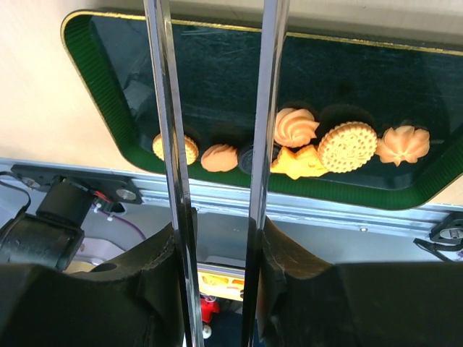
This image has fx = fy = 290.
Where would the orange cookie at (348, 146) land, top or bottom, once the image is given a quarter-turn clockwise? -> Bottom.
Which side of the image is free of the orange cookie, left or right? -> Left.
